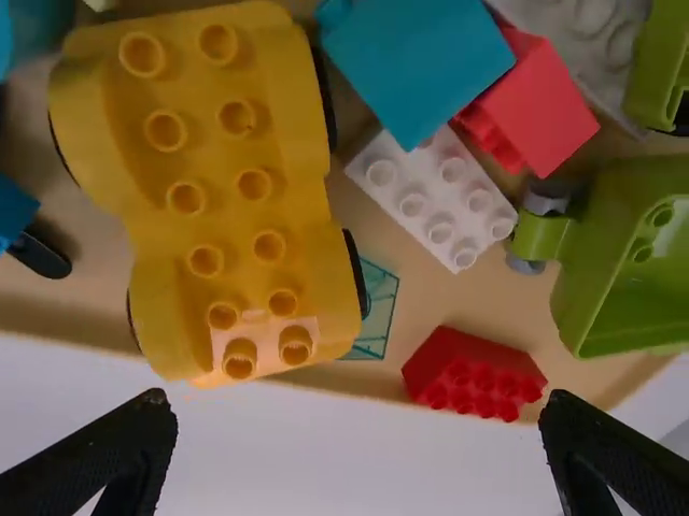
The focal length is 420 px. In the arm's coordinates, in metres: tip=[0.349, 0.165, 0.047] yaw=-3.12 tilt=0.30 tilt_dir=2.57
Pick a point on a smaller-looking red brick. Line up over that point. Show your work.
Smaller-looking red brick: at (479, 380)
Going straight down, the gripper lands at: (333, 337)
Offset right in the picture ≈ 0.070 m
Offset up in the picture ≈ -0.069 m
Picture right, in the arm's axes = (cos(yaw), sin(yaw)) = (cos(-3.12), sin(-3.12)) = (-1.000, -0.022)
Picture up, in the arm's axes = (-sin(yaw), cos(yaw)) = (0.022, -1.000)
Move = offset right × picture right + offset up × picture up = 0.070 × (-1.000, -0.022) + (-0.069) × (0.022, -1.000) = (-0.072, 0.067) m
Target = tip + move = (0.349, 0.165) + (-0.072, 0.067) = (0.277, 0.232) m
Distance to move = √((-0.072)² + 0.067²) = 0.098 m
Lined up already (within 0.02 m)? 0.098 ≥ 0.02, so no
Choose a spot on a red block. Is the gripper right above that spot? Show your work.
Red block: at (554, 102)
Going straight down, the gripper lands at: (333, 337)
Offset right in the picture ≈ 0.061 m
Offset up in the picture ≈ 0.055 m
Picture right, in the arm's axes = (cos(yaw), sin(yaw)) = (cos(-3.12), sin(-3.12)) = (-1.000, -0.022)
Picture up, in the arm's axes = (-sin(yaw), cos(yaw)) = (0.022, -1.000)
Move = offset right × picture right + offset up × picture up = 0.061 × (-1.000, -0.022) + 0.055 × (0.022, -1.000) = (-0.060, -0.056) m
Target = tip + move = (0.349, 0.165) + (-0.060, -0.056) = (0.289, 0.109) m
Distance to move = √((-0.060)² + (-0.056)²) = 0.082 m
Lined up (within 0.02 m)? 0.082 ≥ 0.02, so no
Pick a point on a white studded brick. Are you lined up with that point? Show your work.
White studded brick: at (430, 203)
Going straight down, the gripper lands at: (333, 337)
Offset right in the picture ≈ 0.040 m
Offset up in the picture ≈ 0.018 m
Picture right, in the arm's axes = (cos(yaw), sin(yaw)) = (cos(-3.12), sin(-3.12)) = (-1.000, -0.022)
Picture up, in the arm's axes = (-sin(yaw), cos(yaw)) = (0.022, -1.000)
Move = offset right × picture right + offset up × picture up = 0.040 × (-1.000, -0.022) + 0.018 × (0.022, -1.000) = (-0.040, -0.019) m
Target = tip + move = (0.349, 0.165) + (-0.040, -0.019) = (0.309, 0.146) m
Distance to move = √((-0.040)² + (-0.019)²) = 0.044 m
Lined up (within 0.02 m)? 0.044 ≥ 0.02, so no
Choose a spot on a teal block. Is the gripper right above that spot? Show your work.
Teal block: at (421, 59)
Going straight down, the gripper lands at: (333, 337)
Offset right in the picture ≈ 0.026 m
Offset up in the picture ≈ 0.065 m
Picture right, in the arm's axes = (cos(yaw), sin(yaw)) = (cos(-3.12), sin(-3.12)) = (-1.000, -0.022)
Picture up, in the arm's axes = (-sin(yaw), cos(yaw)) = (0.022, -1.000)
Move = offset right × picture right + offset up × picture up = 0.026 × (-1.000, -0.022) + 0.065 × (0.022, -1.000) = (-0.025, -0.066) m
Target = tip + move = (0.349, 0.165) + (-0.025, -0.066) = (0.324, 0.099) m
Distance to move = √((-0.025)² + (-0.066)²) = 0.071 m
Lined up (within 0.02 m)? 0.071 ≥ 0.02, so no
